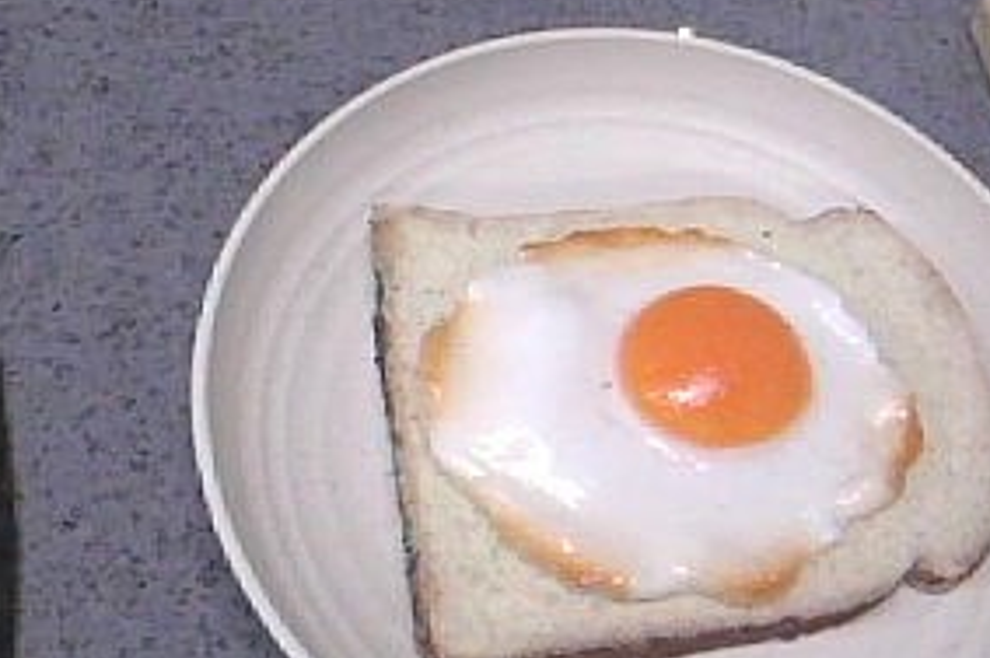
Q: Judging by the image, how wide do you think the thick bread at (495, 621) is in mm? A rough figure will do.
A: 134
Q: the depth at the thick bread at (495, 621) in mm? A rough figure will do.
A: 334
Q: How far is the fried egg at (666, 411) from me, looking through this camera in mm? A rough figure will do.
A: 360
